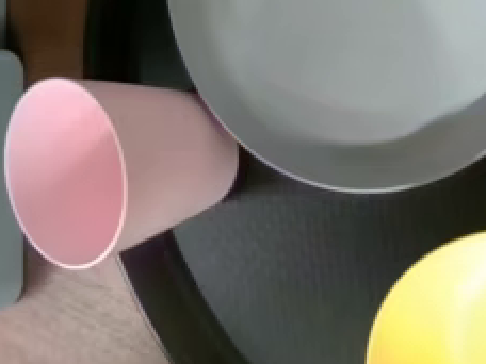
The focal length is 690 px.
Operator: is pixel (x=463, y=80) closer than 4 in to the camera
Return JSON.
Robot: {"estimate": false}
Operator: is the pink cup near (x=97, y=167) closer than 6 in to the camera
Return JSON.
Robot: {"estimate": false}
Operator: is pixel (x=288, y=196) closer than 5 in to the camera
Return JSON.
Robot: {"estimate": false}
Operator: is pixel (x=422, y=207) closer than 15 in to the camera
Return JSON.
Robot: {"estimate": true}
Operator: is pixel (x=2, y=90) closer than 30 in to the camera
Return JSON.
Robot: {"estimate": true}
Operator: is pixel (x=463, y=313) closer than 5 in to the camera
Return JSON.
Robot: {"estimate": false}
